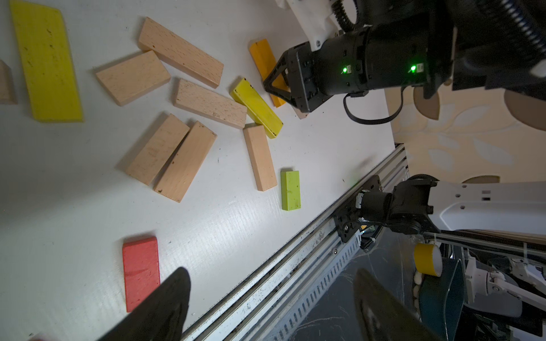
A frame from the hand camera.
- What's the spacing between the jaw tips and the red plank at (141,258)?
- roughly 16.3 cm
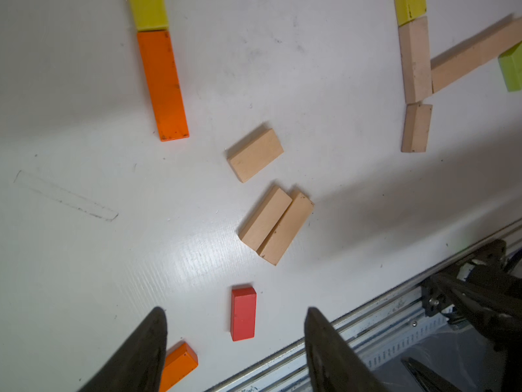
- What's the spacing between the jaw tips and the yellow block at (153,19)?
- roughly 23.0 cm
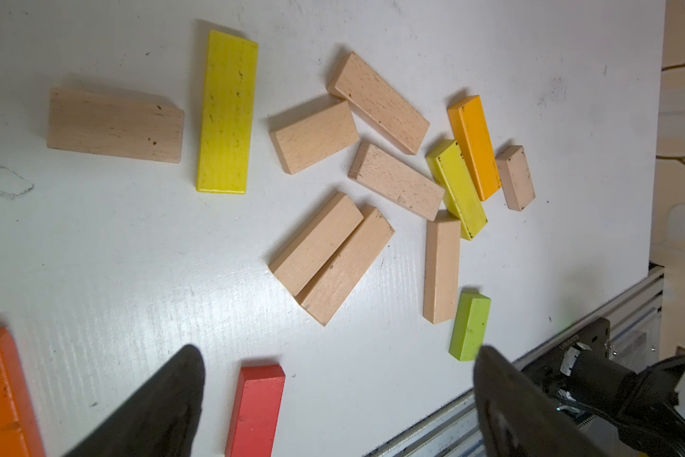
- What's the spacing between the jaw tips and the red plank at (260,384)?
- roughly 15.2 cm
